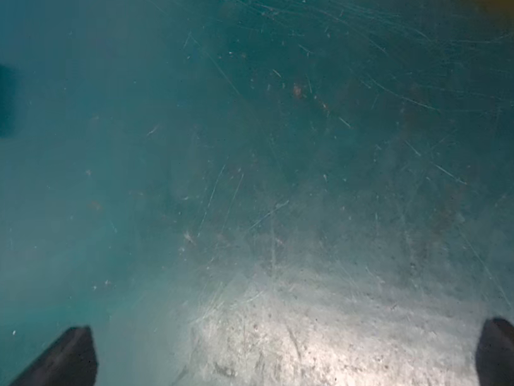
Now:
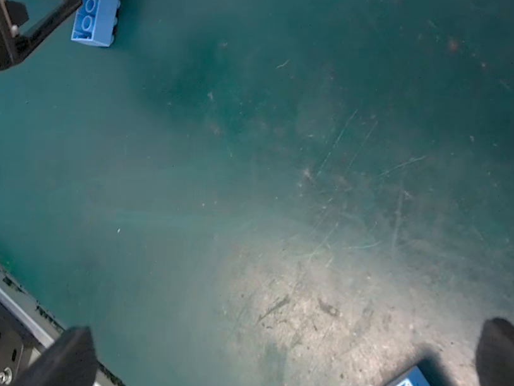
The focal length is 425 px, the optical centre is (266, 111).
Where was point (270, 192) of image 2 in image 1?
[156, 261]
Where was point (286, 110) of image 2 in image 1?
[160, 176]
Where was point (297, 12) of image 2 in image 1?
[158, 77]
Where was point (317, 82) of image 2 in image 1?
[185, 143]
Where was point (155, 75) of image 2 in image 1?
[32, 159]
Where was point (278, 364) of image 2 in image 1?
out of view
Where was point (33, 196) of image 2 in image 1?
out of view
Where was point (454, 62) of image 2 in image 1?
[300, 107]
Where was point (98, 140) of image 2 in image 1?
out of view
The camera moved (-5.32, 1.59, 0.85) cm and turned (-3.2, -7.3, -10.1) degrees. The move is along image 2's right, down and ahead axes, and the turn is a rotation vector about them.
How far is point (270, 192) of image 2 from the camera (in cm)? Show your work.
Same point in image 1: (156, 261)
Lens distortion: small, but non-square pixels can throw off triangulation
Depth by eye ≈ 28.9 cm
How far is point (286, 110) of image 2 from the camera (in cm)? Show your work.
Same point in image 1: (160, 176)
Lens distortion: small
Without the rotation = (160, 176) rotated by (3.2, 7.3, 10.1) degrees = (209, 136)
Parallax in x = 209 - 286 = -77 px
Pixels from centre = 209 - 266 = -57 px
Depth = (focal length · move right - pixels from centre · move ahead) / parallax = (425 · (-5.32) - (-57) · 0.85) / (-77) = (-2261 - (-48.45)) / (-77) = -2212.55 / (-77) = 28.7 cm
